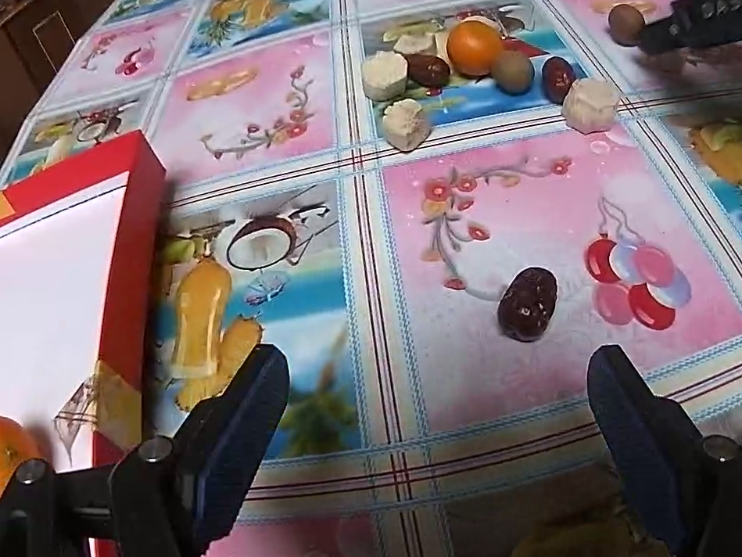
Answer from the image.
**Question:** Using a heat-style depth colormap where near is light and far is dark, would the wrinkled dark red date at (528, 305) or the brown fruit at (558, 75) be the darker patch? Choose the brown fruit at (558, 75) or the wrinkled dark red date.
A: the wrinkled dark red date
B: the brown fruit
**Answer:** B

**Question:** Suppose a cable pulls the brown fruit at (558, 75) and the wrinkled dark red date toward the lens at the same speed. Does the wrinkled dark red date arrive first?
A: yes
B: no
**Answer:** A

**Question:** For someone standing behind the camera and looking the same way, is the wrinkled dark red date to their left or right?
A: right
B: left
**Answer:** A

